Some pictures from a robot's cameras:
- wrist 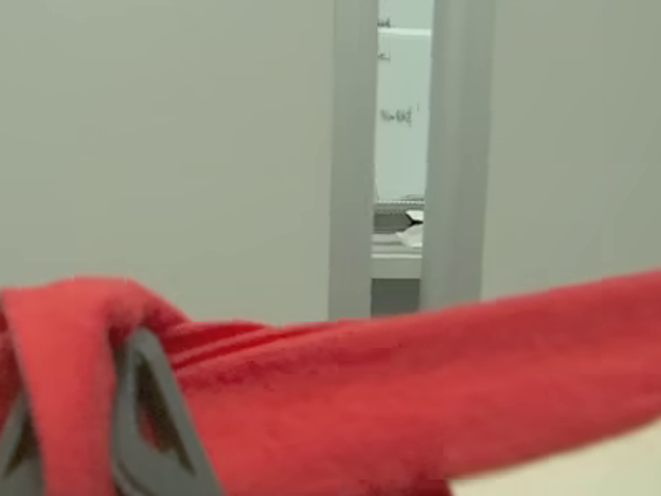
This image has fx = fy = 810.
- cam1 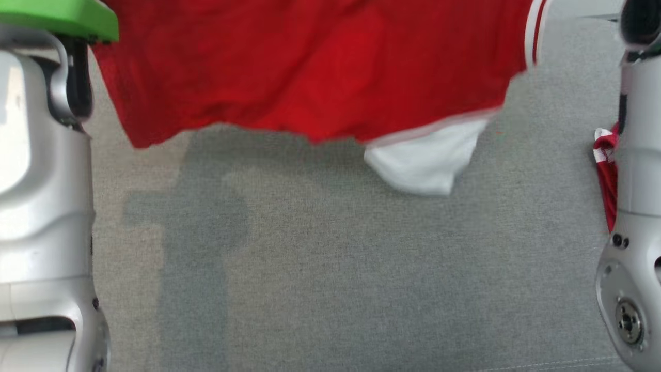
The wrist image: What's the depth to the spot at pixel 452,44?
Looks like 56.6 cm.
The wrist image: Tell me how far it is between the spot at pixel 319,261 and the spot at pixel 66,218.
I get 16.9 cm.
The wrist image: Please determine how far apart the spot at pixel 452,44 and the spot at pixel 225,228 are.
Looks like 18.4 cm.
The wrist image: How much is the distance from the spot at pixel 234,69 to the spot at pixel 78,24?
Around 10.5 cm.
